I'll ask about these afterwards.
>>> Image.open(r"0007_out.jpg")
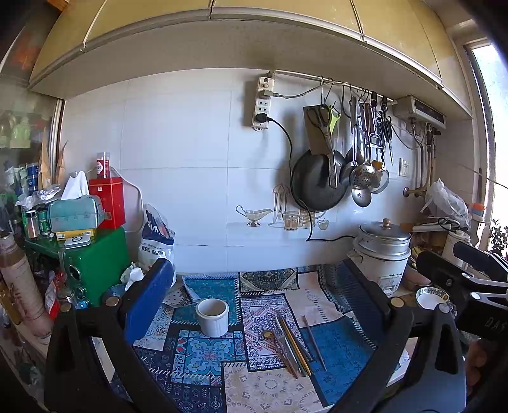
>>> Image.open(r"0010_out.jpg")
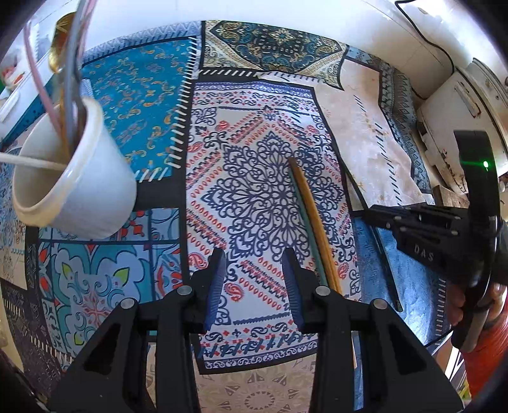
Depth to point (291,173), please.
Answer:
7.8 in
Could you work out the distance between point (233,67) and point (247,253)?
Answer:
10.1 in
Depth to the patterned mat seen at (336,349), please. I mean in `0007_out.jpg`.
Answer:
15.9 in
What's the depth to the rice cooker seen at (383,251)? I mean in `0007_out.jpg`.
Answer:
22.0 in
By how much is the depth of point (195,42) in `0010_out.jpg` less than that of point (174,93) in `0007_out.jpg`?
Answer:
15.1 in
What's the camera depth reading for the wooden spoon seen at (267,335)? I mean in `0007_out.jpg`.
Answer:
19.1 in
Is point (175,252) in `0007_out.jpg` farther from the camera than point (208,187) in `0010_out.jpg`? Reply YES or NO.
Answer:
YES
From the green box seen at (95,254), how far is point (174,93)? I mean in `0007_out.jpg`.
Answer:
24.4 in
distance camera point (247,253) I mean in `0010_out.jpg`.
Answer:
6.5 in
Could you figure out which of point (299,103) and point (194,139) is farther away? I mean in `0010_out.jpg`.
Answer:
point (299,103)
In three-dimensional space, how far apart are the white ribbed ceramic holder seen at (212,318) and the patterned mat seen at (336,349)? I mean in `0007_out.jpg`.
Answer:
14.4 in
